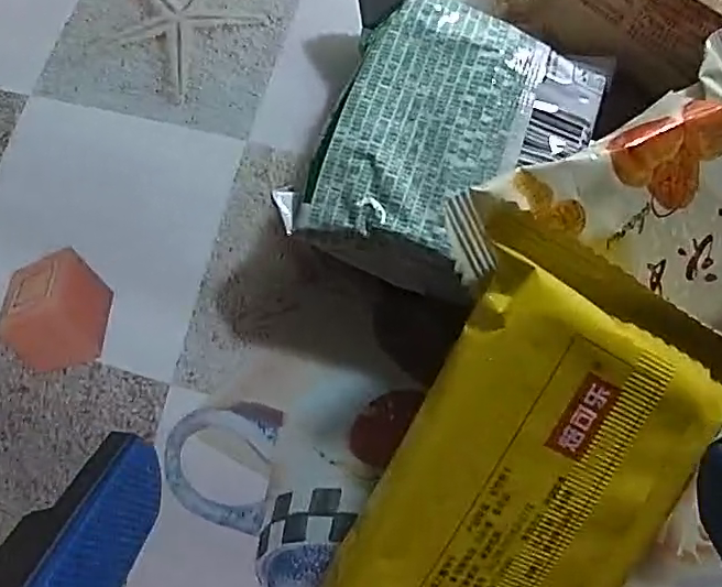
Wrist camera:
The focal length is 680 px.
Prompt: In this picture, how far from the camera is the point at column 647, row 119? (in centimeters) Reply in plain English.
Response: Relative to the camera, the point at column 647, row 119 sits at a depth of 12.4 cm.

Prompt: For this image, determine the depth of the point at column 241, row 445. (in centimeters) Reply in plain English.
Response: Looking through the camera, the point at column 241, row 445 is about 14.5 cm away.

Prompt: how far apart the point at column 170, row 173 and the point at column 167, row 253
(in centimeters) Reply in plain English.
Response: The point at column 170, row 173 and the point at column 167, row 253 sit about 2.1 cm from each other.

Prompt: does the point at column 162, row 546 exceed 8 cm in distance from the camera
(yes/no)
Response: Yes.

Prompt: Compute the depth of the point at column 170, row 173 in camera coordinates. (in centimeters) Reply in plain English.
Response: From the lens, the point at column 170, row 173 is about 16.0 cm away.

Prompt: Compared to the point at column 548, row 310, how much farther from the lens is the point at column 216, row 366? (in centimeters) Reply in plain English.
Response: Seen from the camera, the point at column 216, row 366 lies further off than the point at column 548, row 310 by about 4.1 cm.

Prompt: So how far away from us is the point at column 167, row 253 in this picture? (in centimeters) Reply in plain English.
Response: The point at column 167, row 253 sits 15.5 cm from the camera.

